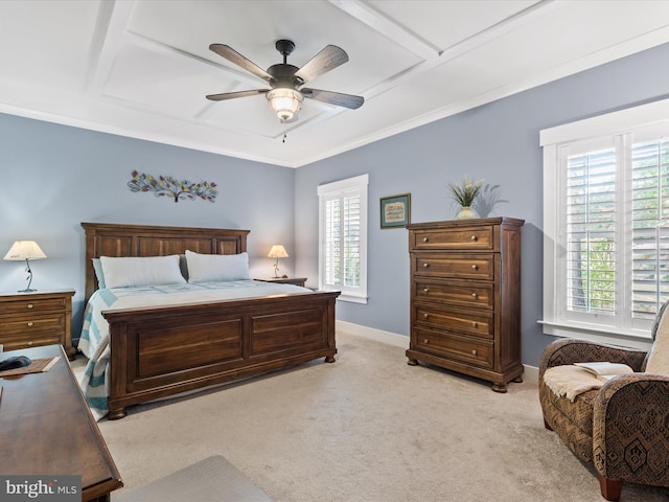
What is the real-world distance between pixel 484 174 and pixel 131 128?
13.9ft

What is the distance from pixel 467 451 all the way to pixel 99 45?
380 centimetres

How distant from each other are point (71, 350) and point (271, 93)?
135 inches

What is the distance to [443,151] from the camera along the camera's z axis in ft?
12.8

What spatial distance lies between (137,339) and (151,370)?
27 centimetres

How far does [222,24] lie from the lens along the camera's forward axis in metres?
2.43

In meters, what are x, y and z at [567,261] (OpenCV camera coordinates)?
(1.96, 0.09, 2.97)

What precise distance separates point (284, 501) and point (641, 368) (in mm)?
2179

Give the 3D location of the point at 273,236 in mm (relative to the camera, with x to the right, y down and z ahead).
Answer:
(-1026, -237, 5910)

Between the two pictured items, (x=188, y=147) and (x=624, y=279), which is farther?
(x=188, y=147)

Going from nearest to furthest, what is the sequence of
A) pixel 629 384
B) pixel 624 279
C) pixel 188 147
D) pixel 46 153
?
pixel 629 384
pixel 624 279
pixel 46 153
pixel 188 147

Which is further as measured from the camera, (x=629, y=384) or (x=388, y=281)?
(x=388, y=281)

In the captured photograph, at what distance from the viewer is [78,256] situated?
13.7 feet

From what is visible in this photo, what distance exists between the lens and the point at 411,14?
2.33m

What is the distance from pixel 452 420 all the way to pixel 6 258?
442 centimetres

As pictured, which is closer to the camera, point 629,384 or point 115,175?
point 629,384

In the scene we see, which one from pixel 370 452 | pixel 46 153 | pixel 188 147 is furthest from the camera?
pixel 188 147

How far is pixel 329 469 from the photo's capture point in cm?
192

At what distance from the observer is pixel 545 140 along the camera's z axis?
3076 mm

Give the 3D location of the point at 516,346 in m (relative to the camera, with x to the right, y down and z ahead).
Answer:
(1.66, 0.87, 3.20)

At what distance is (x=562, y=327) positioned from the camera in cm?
298

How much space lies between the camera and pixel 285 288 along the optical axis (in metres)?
3.76

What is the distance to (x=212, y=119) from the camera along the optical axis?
4.16 meters
